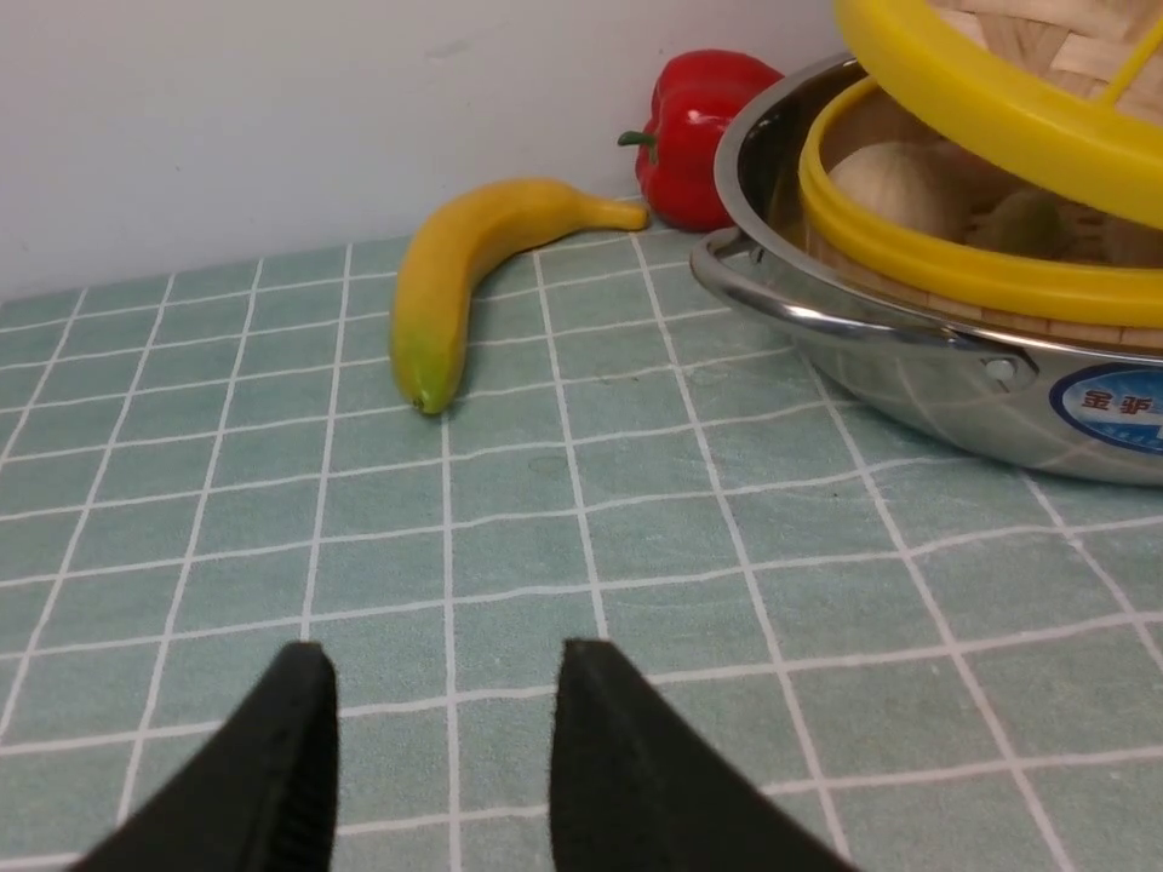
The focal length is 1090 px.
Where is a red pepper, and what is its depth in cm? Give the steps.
Position in the image: (715, 80)
Opposite edges: (661, 218), (720, 50)
Size in the image = sqrt((720 - 661)^2 + (218 - 50)^2) = 178 px
Physical size: about 7.7 cm
Distance = focal length * physical size / size in the image = 1090 * 7.7 / 178 = 47.2 cm
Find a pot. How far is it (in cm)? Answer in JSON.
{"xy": [1071, 409], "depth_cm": 30.8}
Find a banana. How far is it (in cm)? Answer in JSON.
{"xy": [510, 216], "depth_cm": 50.1}
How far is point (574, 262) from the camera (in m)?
0.51
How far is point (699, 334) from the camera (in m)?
0.44
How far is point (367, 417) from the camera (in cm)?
43.2
